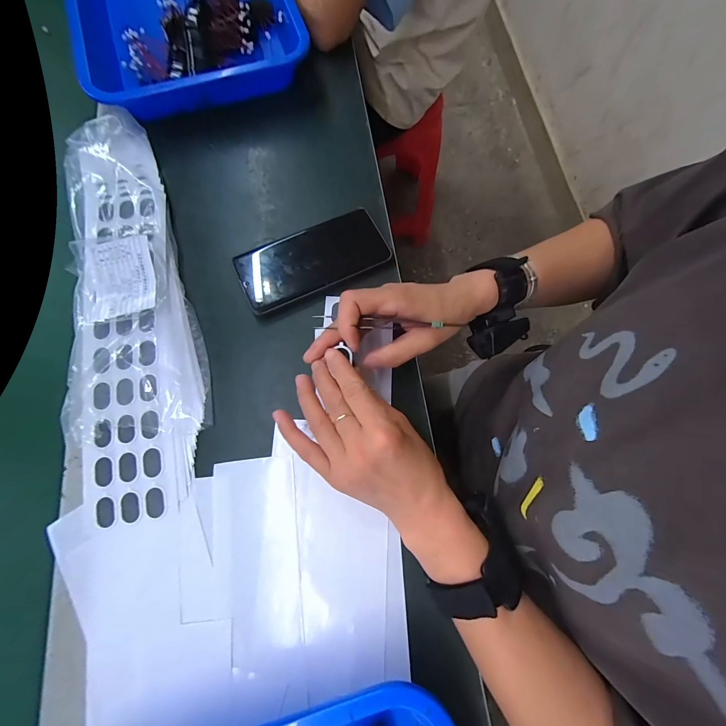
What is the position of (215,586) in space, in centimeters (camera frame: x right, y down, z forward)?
(-12.4, 18.8, 26.1)

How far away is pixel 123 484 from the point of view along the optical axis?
27.6 cm

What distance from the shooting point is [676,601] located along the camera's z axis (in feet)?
0.52

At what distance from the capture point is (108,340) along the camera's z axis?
0.986 ft

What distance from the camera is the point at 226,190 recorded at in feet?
1.22

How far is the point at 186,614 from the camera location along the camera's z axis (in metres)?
0.26

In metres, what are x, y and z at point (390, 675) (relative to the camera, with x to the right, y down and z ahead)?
(0.021, 0.241, 0.238)

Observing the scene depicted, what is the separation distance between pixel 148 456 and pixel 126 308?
140mm

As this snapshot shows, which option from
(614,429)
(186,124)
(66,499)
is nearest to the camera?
(614,429)

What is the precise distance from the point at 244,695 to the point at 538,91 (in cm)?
170.4

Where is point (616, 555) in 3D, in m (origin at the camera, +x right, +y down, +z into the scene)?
(0.151, 0.115, 0.185)

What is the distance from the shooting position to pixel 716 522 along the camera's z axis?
0.15 m

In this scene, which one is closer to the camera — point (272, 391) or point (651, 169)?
point (272, 391)

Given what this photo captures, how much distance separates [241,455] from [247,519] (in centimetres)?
5.5

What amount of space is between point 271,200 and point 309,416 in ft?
0.89

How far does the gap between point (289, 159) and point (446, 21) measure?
0.47 m

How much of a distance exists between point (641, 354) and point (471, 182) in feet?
4.21

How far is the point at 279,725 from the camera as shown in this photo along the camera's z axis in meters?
0.23

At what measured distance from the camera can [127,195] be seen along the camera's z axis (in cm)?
34.5

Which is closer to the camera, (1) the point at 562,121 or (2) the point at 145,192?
(2) the point at 145,192

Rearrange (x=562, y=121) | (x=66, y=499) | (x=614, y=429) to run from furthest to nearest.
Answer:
(x=562, y=121) → (x=66, y=499) → (x=614, y=429)

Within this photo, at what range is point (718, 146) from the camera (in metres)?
0.82

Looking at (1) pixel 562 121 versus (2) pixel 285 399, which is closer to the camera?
(2) pixel 285 399
